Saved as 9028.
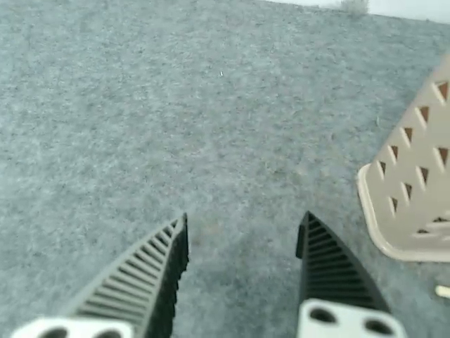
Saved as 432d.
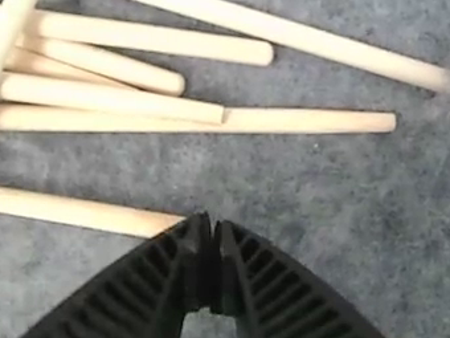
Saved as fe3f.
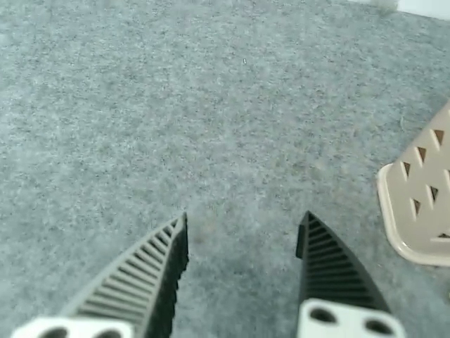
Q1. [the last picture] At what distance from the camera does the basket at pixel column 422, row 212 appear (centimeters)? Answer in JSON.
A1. {"result_cm": 17.4}

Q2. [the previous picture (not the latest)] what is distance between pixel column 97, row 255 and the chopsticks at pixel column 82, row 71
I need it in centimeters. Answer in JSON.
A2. {"result_cm": 4.1}

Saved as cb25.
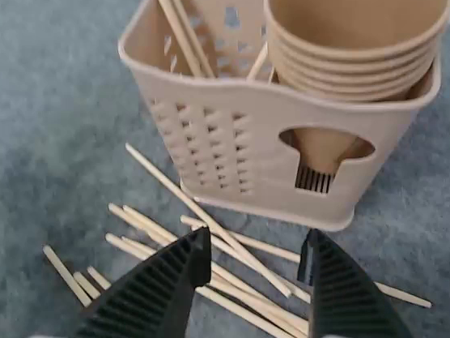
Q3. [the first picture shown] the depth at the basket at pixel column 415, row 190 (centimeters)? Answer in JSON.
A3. {"result_cm": 16.3}

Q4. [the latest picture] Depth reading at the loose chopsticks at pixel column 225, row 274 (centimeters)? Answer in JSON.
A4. {"result_cm": 26.8}

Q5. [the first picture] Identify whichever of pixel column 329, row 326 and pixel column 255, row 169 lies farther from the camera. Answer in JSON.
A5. {"result": "pixel column 255, row 169"}

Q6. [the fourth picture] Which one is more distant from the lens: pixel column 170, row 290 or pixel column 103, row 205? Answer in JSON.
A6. {"result": "pixel column 103, row 205"}

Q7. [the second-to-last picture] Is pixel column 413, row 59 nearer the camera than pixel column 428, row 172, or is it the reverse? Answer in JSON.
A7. {"result": "pixel column 428, row 172"}

